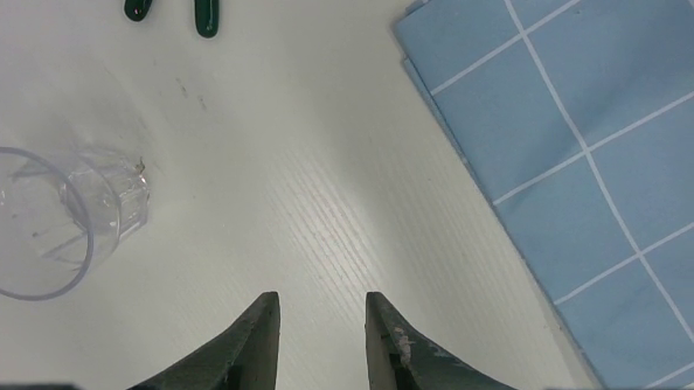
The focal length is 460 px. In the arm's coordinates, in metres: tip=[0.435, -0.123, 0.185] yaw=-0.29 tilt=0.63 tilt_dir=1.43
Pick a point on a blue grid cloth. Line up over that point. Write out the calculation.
Blue grid cloth: pixel (549, 65)
Where the gripper would land: (348, 206)
Gap right in the image ~ 0.121 m
Gap up in the image ~ 0.088 m
Image right, in the arm's axes = (cos(yaw), sin(yaw)) = (cos(-0.29), sin(-0.29)) = (0.958, -0.286)
Image up, in the arm's axes = (-sin(yaw), cos(yaw)) = (0.286, 0.958)
Move = gap right * image right + gap up * image up = 0.121 * (0.958, -0.286) + 0.088 * (0.286, 0.958) = (0.141, 0.050) m
Goal = tip + move = (0.435, -0.123) + (0.141, 0.050) = (0.576, -0.073) m
Distance to move = sqrt(0.141**2 + 0.050**2) = 0.150 m
Already lined up (within 0.02 m)? 0.150 >= 0.02, so no
